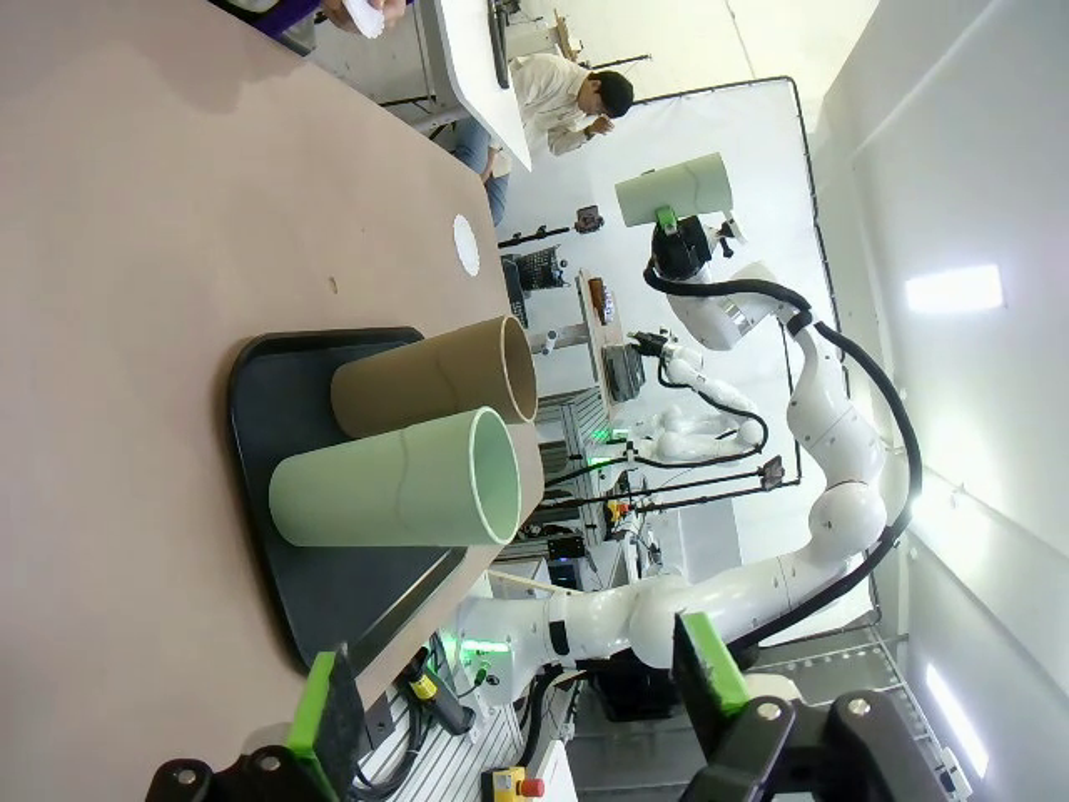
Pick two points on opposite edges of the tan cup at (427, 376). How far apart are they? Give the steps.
Real size: about 16.6 cm
Edges: (331, 385), (533, 368)
Apparent size = sqrt((533 - 331)^2 + (385 - 368)^2) = 203 px
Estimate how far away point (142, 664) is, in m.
0.256
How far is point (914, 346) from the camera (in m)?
3.186
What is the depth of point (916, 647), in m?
3.378
